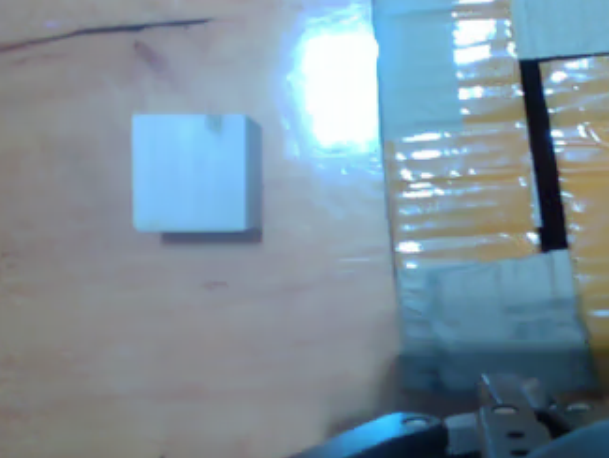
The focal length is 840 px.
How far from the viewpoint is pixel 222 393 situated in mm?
418

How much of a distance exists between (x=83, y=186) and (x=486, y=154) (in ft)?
0.707

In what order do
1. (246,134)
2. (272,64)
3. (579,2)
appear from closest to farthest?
(579,2) → (246,134) → (272,64)

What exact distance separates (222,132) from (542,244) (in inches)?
5.70

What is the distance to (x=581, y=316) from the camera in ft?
0.944

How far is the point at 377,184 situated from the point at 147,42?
132 mm

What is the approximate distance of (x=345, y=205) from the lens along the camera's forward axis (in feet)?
1.346

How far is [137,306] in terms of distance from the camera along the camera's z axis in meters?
0.421

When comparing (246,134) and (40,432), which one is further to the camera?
(40,432)

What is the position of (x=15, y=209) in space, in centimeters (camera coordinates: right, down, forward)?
(-14.0, -1.0, 42.6)

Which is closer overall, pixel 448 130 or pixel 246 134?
pixel 448 130

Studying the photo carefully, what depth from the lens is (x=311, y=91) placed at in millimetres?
410

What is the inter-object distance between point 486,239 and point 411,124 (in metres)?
0.048

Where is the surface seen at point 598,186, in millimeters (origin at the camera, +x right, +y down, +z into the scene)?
(102, -15, 287)

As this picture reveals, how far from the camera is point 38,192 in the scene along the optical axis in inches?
16.70

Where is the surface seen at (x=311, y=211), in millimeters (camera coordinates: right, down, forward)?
(4, -9, 412)

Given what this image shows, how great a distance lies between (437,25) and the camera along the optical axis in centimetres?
29.0

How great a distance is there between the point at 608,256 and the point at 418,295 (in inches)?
2.63

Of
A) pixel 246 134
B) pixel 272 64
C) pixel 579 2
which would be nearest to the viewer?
pixel 579 2

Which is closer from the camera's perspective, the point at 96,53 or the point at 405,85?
the point at 405,85

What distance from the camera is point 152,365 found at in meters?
0.421

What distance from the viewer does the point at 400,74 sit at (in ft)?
0.962

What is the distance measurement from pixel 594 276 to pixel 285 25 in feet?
0.660
